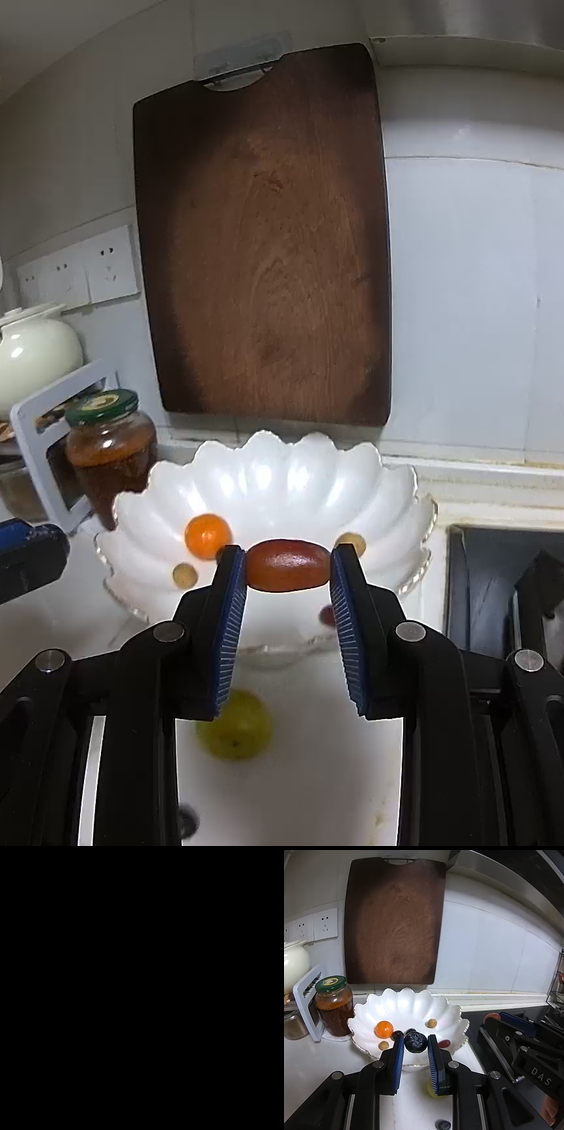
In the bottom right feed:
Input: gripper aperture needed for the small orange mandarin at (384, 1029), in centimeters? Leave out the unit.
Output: 4.3
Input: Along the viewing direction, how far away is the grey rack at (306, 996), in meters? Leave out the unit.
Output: 0.250
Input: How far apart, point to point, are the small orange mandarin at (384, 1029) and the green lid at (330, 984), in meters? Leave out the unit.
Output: 0.166
